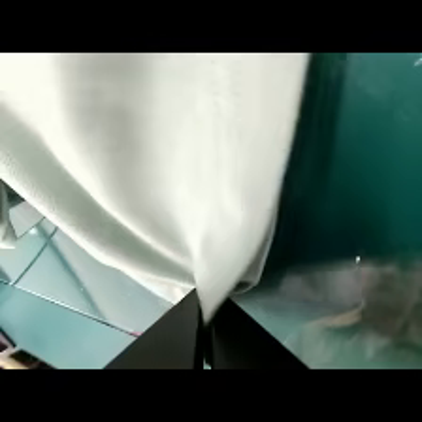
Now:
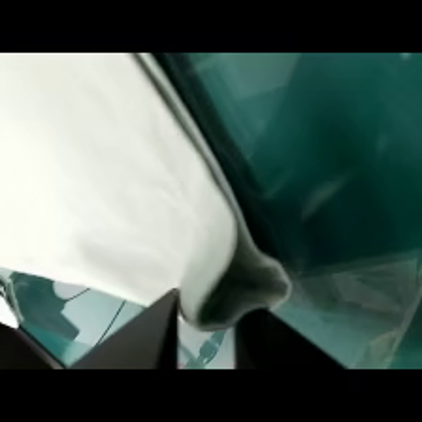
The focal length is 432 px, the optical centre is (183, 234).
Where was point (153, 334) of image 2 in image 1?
on the gripper
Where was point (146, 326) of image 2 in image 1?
on the gripper
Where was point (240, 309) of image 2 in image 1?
on the gripper
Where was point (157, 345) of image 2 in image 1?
on the gripper
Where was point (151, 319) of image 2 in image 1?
on the gripper
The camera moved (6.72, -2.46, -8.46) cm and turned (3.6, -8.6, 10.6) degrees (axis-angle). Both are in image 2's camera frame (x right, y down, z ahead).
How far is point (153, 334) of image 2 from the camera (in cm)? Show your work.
Same point in image 1: it moves with the camera, so can't triangulate
Depth ≈ 12.4 cm
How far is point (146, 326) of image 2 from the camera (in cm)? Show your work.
Same point in image 1: it moves with the camera, so can't triangulate
Depth ≈ 12.9 cm
